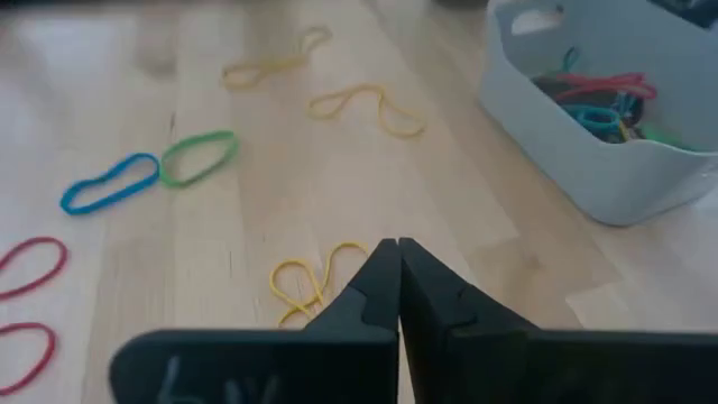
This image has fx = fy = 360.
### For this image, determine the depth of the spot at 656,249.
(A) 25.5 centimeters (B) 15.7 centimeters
A

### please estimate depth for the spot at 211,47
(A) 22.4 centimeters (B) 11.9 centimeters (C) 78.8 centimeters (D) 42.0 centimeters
D

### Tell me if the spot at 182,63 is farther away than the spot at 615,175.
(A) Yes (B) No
A

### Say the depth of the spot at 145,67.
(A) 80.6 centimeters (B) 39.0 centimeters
B

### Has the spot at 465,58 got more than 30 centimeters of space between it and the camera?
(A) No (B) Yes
B

